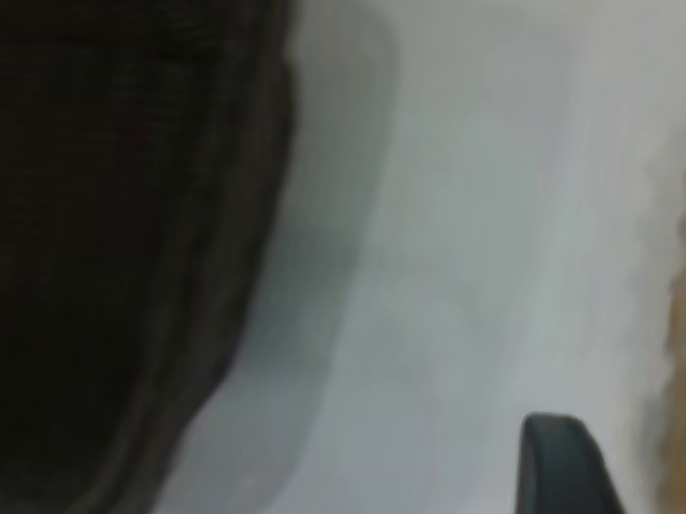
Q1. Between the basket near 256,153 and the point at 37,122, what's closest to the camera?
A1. basket near 256,153

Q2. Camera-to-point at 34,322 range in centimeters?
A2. 37

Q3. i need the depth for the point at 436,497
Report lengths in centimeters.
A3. 32

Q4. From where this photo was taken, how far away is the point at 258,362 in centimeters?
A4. 35

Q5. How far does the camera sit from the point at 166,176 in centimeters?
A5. 37

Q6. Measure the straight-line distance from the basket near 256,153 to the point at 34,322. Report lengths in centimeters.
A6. 15

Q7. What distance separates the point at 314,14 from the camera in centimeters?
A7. 38

